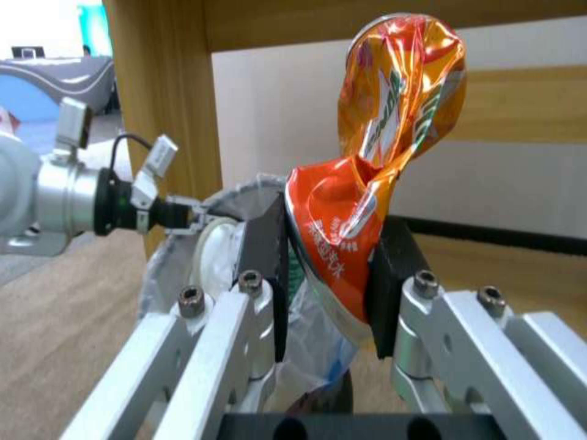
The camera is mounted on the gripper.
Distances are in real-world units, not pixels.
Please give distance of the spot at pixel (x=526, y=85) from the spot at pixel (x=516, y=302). Around 42.4 cm.
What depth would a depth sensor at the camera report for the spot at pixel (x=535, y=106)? Around 49.6 cm.
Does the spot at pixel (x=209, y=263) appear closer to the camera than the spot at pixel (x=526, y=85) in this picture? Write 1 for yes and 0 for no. 1
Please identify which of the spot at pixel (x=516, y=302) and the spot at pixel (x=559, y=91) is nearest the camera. The spot at pixel (x=559, y=91).
